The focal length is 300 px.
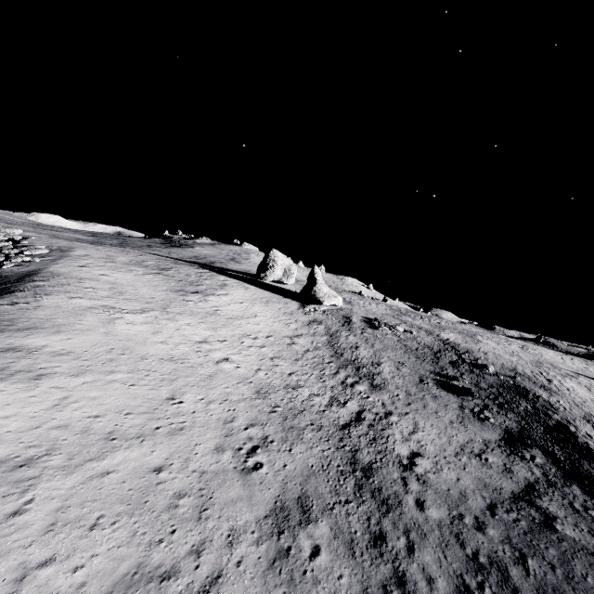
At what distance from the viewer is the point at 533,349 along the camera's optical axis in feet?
178

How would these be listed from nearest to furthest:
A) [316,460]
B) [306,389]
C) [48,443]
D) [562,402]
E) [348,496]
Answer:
[48,443] → [348,496] → [316,460] → [306,389] → [562,402]

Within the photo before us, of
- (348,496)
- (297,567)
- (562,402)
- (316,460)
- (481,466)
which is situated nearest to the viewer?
(297,567)

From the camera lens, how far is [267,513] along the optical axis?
11.3 m

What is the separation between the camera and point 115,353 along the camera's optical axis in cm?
1923

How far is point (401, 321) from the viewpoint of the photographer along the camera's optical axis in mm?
49250

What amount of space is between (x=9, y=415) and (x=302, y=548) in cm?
1214

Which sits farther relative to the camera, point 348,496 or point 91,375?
point 91,375

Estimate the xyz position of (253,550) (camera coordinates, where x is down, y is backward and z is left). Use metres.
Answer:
(8.21, -9.61, 1.40)

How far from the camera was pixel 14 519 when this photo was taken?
8.17m

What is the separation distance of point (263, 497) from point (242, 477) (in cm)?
134

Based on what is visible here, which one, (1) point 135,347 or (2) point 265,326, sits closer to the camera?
(1) point 135,347

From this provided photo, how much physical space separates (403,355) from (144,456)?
30180 mm

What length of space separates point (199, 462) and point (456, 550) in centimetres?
1104

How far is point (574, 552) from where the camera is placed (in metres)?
12.8

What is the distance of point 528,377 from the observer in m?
34.3

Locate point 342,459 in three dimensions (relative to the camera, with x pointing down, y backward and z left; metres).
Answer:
(8.97, -16.36, -2.48)

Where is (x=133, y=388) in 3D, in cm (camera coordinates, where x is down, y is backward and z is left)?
(508, -1650, 910)

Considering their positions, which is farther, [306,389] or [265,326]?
[265,326]

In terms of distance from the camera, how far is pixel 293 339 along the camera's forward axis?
3341 centimetres

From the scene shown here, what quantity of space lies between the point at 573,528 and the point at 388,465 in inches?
342

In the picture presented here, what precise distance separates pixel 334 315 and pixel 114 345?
30466 millimetres

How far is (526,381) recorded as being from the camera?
33.0 meters
